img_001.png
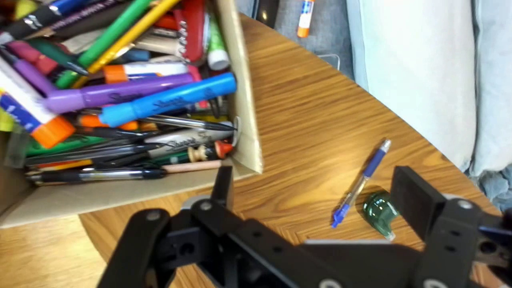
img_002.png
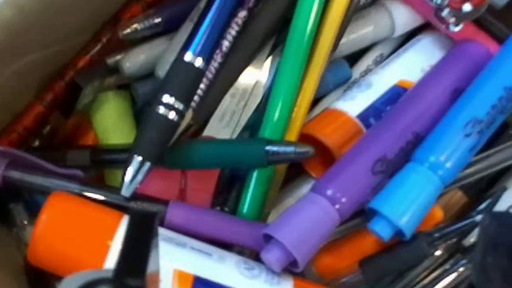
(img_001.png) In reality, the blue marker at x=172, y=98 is 1.8 cm wide.
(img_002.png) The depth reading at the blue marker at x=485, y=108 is 20.7 cm.
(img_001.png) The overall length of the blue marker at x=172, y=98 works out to 12.2 cm.
